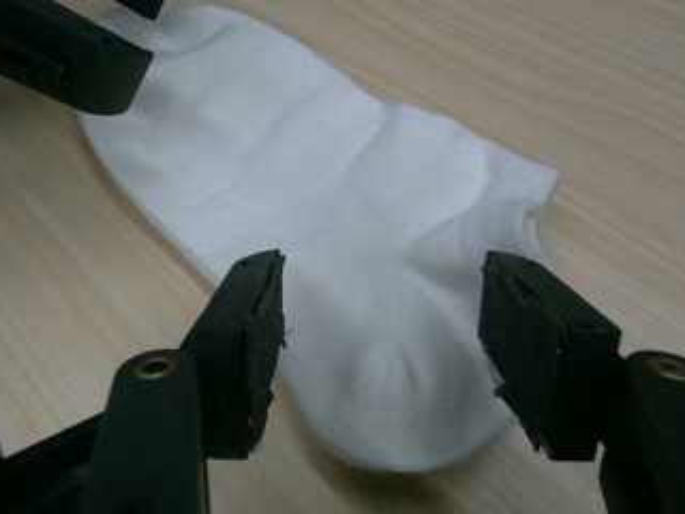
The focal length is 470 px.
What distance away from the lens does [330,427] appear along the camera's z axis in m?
0.093

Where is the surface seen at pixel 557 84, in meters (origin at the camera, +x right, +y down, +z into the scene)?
(0.080, -0.064, 0.173)

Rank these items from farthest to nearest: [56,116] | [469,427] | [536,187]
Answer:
1. [56,116]
2. [536,187]
3. [469,427]

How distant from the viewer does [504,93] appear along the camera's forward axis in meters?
0.171

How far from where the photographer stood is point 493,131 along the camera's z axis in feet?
0.529

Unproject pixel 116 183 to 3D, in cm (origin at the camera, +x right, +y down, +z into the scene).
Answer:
(-6.9, -2.3, 14.1)

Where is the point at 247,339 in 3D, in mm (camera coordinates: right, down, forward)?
(-14, 12, 70)

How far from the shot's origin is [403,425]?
0.295 ft

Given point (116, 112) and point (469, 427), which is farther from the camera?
point (116, 112)

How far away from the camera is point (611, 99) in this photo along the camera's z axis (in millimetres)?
168

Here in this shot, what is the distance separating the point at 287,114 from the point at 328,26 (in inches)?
2.66

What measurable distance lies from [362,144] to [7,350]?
0.114 m

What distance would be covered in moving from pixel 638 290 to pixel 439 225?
0.066 metres

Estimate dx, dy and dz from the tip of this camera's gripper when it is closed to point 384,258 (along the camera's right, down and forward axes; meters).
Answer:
(0.001, -0.006, -0.002)

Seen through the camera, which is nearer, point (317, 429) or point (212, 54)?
point (317, 429)

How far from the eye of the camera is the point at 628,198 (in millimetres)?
146

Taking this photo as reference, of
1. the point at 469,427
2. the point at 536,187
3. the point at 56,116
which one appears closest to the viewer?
the point at 469,427

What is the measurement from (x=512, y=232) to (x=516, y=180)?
0.019 meters

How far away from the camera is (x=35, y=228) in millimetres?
146

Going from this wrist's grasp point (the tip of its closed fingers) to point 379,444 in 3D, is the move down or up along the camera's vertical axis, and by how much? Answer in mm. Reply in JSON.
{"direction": "down", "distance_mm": 29}

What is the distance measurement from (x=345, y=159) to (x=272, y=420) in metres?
0.075

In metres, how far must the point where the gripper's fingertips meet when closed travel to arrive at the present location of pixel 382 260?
0.006

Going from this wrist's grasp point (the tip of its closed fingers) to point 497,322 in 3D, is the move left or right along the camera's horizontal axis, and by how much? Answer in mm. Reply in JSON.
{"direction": "right", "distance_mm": 20}

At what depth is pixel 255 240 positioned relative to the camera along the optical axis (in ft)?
0.383

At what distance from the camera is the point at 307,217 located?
123mm

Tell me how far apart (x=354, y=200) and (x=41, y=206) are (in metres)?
0.104

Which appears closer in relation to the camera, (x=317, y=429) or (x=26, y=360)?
(x=317, y=429)
